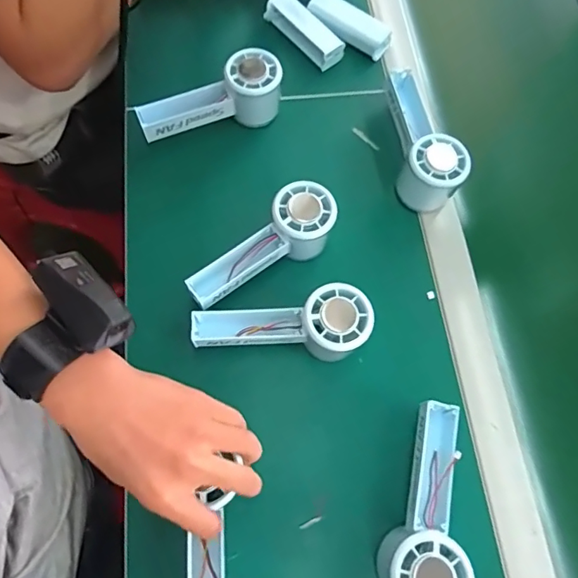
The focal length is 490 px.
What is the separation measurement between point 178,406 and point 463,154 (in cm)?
34.2

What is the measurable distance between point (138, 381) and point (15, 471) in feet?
0.58

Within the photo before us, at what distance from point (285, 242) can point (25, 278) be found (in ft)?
0.69

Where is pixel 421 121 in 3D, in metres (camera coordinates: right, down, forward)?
(0.147, -0.185, 0.535)

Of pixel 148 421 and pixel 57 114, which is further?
pixel 57 114

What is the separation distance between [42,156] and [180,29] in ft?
0.83

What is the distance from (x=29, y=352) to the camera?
29.7 centimetres

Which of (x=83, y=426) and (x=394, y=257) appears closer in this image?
(x=83, y=426)

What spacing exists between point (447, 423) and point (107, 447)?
10.53 inches

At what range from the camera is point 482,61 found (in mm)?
1898

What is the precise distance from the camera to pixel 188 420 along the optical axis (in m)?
0.32

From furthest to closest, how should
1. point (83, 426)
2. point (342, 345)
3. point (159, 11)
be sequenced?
point (159, 11), point (342, 345), point (83, 426)

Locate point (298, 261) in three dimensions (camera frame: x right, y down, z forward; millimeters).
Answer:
(9, -27, 473)

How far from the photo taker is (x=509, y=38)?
1850 mm

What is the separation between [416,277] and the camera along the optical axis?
0.48m

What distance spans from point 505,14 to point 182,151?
5.874 ft

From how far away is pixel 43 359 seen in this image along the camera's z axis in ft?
0.97

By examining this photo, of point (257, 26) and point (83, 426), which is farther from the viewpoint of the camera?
point (257, 26)

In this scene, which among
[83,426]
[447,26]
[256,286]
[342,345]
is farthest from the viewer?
[447,26]

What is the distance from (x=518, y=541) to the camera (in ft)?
1.29

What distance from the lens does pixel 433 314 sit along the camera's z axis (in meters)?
0.47

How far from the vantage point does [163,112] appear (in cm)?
49.1

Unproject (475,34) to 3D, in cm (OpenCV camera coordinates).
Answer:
(72.5, -98.9, 187.4)
